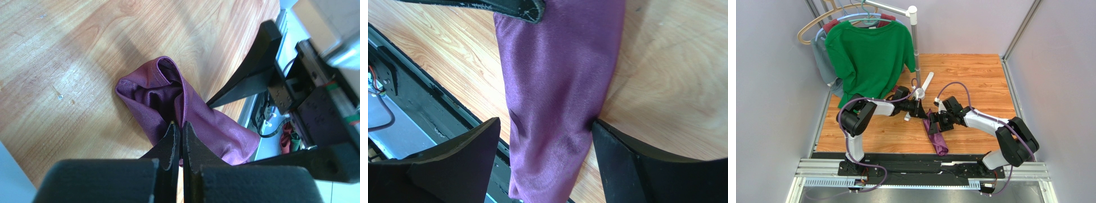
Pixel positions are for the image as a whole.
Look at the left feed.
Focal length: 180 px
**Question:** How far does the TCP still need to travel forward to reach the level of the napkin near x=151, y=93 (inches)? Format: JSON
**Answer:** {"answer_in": 0.9}

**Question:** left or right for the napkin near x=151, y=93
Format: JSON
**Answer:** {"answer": "left"}

